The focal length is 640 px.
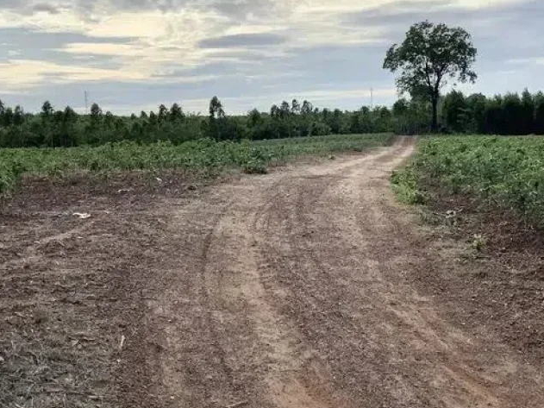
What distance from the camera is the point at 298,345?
18.9ft

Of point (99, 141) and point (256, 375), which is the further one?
point (99, 141)

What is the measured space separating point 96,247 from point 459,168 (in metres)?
9.84

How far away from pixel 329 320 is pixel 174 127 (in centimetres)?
4038

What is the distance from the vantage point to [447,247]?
346 inches

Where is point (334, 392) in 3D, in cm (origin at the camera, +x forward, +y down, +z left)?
(492, 141, -47)

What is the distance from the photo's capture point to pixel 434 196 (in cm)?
1330

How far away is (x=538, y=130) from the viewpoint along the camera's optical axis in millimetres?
60163

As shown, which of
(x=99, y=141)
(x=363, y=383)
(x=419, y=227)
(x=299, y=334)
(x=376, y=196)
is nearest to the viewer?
(x=363, y=383)

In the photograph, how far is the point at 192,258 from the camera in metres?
8.56

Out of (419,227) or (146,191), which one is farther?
(146,191)

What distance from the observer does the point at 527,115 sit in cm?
6064

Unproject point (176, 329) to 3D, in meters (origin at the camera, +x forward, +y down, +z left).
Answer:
(6.15, 1.16, 0.88)

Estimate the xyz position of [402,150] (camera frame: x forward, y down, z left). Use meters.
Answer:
(33.25, -2.81, -6.84)

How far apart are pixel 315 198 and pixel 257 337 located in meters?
7.42

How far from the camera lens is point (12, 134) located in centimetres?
4601

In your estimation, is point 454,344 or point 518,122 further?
point 518,122

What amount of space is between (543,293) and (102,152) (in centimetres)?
1742

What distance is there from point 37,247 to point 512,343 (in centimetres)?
596

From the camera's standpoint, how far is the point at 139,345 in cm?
578

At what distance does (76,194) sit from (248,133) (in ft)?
147

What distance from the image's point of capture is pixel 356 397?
15.8ft

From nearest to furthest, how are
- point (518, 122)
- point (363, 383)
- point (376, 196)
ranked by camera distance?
point (363, 383) → point (376, 196) → point (518, 122)
